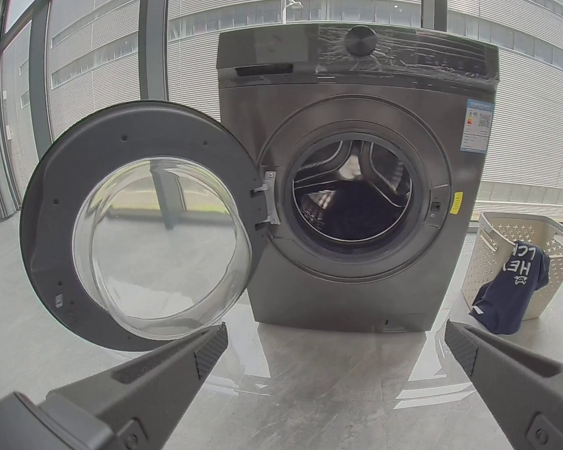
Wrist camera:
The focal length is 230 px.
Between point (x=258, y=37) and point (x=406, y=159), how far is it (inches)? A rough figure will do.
Around 15 in
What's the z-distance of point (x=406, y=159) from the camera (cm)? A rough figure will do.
Around 41 cm
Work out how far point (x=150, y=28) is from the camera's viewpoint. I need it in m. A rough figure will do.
Around 0.96 m
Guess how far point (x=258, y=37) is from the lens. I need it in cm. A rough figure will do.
Around 38 cm
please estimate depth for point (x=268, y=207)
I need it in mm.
Around 553 mm
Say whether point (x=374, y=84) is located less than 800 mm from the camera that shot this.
Yes
